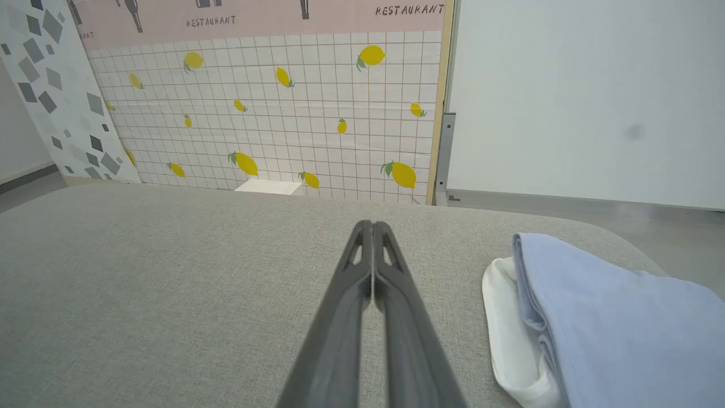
Depth to point x=265, y=47, please. In centimeters, please. Answer: 83.3 centimetres
Find the depth of point x=193, y=49. In centimeters, please. Answer: 87.9 centimetres
Tell me how far into the scene point x=263, y=288 sits, measured from the camera. In centimeters, please. Answer: 28.4 centimetres
Compute the depth of point x=428, y=191 in camera coordinates. In centimeters, please. Answer: 94.5 centimetres
Need depth of point x=493, y=121 from the camera. In centimeters, please. Answer: 93.9 centimetres
what is distance between point x=493, y=121 and point x=193, y=49
In centimeters, please. Answer: 100.8 centimetres
